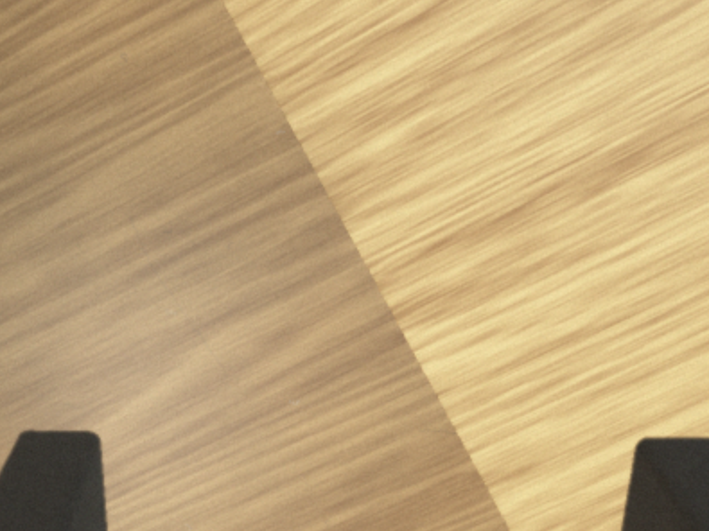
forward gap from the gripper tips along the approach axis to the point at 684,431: 13.0 centimetres.
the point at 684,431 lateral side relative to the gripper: Right.
